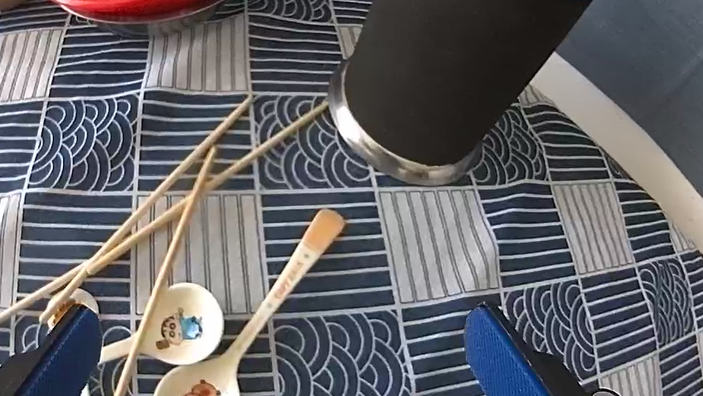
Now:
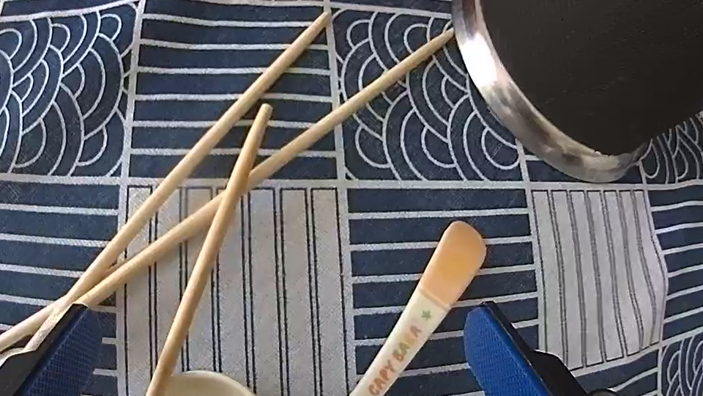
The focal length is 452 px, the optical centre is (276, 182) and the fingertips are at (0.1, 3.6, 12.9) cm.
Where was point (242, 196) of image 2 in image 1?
[200, 196]
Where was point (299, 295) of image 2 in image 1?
[234, 251]
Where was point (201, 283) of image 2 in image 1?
[177, 245]
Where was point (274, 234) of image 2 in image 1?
[219, 218]
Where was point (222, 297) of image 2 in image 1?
[191, 251]
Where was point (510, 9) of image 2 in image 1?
[359, 90]
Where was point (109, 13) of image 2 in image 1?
[122, 99]
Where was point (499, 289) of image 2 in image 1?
[359, 248]
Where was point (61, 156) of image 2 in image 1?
[96, 180]
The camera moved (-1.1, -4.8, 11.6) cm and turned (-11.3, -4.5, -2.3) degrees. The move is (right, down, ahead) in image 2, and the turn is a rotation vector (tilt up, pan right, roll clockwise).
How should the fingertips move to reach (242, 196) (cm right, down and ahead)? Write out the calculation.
In image 1: (200, 196)
Lens distortion: small
With the camera's turn undone = (200, 196) rotated by (11.3, 4.5, 2.3) degrees = (237, 104)
Shift in y = 104 - 196 = -92 px
Pixels from centre = 104 - 182 = -78 px
Depth = (focal length · move down - pixels from centre · move ahead) / shift = (452 · (-4.8) - (-78) · 11.6) / (-92) = (-2169.6 - (-904.8)) / (-92) = -1264.8 / (-92) = 13.7 cm
Right of the camera = (x - centre x) · depth / focal length = (242 - 276) · 13.7 / 452 = -1.0 cm
Down from the camera = (y - centre y) · depth / focal length = (196 - 182) · 13.7 / 452 = 0.4 cm
From the fingertips = (right, down, depth) - fingertips = (-1.0, 0.4, 13.7) - (0.1, 3.6, 12.9) = (-1.1, -3.2, 0.8) cm
If I closed now, would that point be between the fingertips? no
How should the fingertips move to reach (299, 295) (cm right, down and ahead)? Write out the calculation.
In image 1: (234, 251)
Lens distortion: small
With the camera's turn undone = (234, 251) rotated by (11.3, 4.5, 2.3) degrees = (269, 160)
Shift in y = 160 - 295 = -135 px
Pixels from centre = 160 - 182 = -22 px
Depth = (focal length · move down - pixels from centre · move ahead) / shift = (452 · (-4.8) - (-22) · 11.6) / (-135) = (-2169.6 - (-255.2)) / (-135) = -1914.4 / (-135) = 14.2 cm
Right of the camera = (x - centre x) · depth / focal length = (299 - 276) · 14.2 / 452 = 0.7 cm
Down from the camera = (y - centre y) · depth / focal length = (295 - 182) · 14.2 / 452 = 3.5 cm
From the fingertips = (right, down, depth) - fingertips = (0.7, 3.5, 14.2) - (0.1, 3.6, 12.9) = (0.6, -0.1, 1.3) cm
If I closed now, would that point be between the fingertips? maybe
